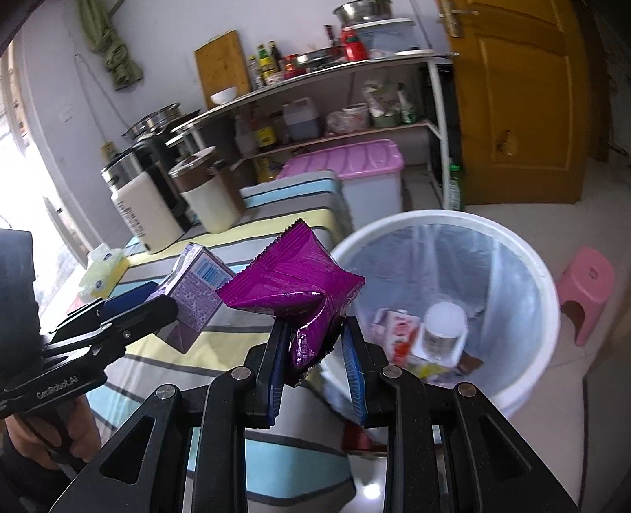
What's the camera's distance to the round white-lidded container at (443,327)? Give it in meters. That's 0.238 meters.
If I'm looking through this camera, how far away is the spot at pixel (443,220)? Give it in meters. Around 0.279 meters.
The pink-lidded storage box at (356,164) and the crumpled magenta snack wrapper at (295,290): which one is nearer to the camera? It's the crumpled magenta snack wrapper.
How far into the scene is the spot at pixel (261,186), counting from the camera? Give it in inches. It's about 20.2 inches away.
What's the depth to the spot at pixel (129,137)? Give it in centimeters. Around 118.0 centimeters.
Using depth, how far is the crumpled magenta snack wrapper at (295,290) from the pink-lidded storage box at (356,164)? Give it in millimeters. My estimate is 940 millimeters.
